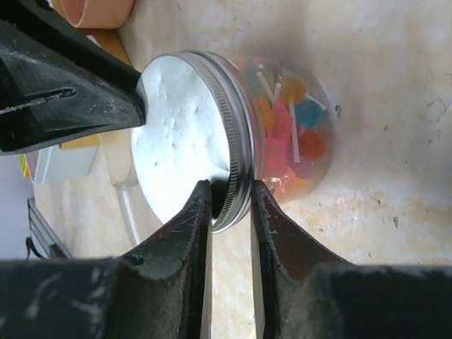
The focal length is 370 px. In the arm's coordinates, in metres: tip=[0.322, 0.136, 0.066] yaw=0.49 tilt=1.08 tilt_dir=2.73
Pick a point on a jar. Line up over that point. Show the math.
Jar: pixel (237, 130)
Going straight down, the gripper lands at: (301, 175)
Error right in the image ≈ 0.007 m, ignoring height (the point only appears left of the landing spot because of the viewpoint)
Error up in the image ≈ 0.024 m
Image right, in the arm's axes = (cos(yaw), sin(yaw)) = (cos(0.49), sin(0.49)) = (0.882, 0.471)
Image up, in the arm's axes = (-sin(yaw), cos(yaw)) = (-0.471, 0.882)
Move = error right × image right + error up × image up = 0.007 × (0.882, 0.471) + 0.024 × (-0.471, 0.882) = (-0.005, 0.024) m
New position = tip + move = (0.322, 0.136) + (-0.005, 0.024) = (0.317, 0.160) m
Distance to move = √((-0.005)² + 0.024²) = 0.025 m
Lined up already (within 0.02 m)? 0.025 ≥ 0.02, so no
